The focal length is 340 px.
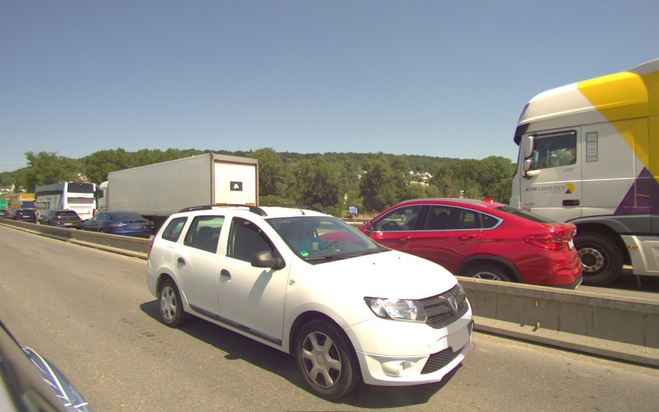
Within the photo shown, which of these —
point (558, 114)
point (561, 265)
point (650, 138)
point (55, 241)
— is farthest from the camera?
point (55, 241)

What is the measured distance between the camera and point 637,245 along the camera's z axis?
5.90 m

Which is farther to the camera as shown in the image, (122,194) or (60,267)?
(122,194)

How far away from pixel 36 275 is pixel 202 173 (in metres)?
8.36

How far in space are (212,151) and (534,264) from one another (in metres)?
13.6

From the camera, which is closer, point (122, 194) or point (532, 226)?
point (532, 226)

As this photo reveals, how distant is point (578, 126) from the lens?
6456 mm

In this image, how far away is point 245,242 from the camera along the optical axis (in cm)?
534

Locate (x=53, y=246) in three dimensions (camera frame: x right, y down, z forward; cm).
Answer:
(-1160, 172, 1465)

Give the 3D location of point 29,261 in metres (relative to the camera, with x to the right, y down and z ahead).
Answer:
(-8.79, 1.65, 10.22)

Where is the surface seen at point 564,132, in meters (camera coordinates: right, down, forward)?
(4.68, -1.38, 6.69)

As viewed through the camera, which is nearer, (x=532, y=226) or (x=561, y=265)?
(x=561, y=265)

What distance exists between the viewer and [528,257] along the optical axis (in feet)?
14.4

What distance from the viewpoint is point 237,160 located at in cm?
1583

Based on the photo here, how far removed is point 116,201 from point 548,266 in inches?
988

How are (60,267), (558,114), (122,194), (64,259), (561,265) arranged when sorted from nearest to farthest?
(561,265), (558,114), (60,267), (64,259), (122,194)

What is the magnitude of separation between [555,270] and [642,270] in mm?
3141

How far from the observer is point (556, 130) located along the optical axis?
264 inches

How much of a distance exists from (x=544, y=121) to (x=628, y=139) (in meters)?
1.38

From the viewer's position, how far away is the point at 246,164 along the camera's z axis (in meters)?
16.3

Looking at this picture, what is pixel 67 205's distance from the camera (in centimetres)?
3149

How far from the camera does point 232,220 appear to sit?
5119mm

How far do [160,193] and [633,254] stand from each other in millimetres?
18950
